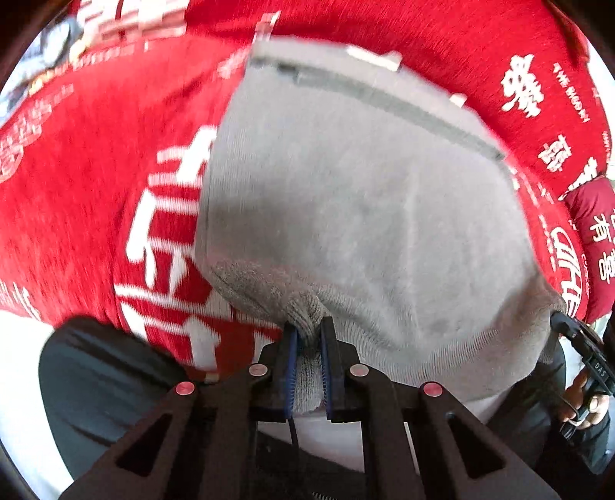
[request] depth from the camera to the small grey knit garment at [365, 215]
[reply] about 19.8 cm
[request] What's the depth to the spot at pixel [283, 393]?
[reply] about 6.3 cm
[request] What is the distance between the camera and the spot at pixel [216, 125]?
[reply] about 16.6 cm
